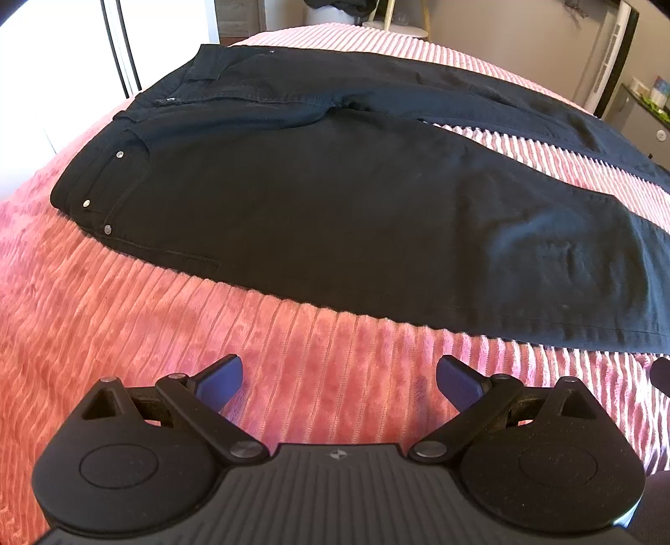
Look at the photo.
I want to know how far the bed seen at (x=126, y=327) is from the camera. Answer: 17.9 cm
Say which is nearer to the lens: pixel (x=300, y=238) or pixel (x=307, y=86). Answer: Pixel (x=300, y=238)
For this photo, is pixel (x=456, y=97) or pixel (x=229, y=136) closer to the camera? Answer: Pixel (x=229, y=136)
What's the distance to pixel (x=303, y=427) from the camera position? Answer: 15.6 cm
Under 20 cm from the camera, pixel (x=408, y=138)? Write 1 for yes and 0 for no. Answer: 0
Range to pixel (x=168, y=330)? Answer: 18.2 cm
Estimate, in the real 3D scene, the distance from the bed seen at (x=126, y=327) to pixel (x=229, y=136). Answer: 22.2 cm
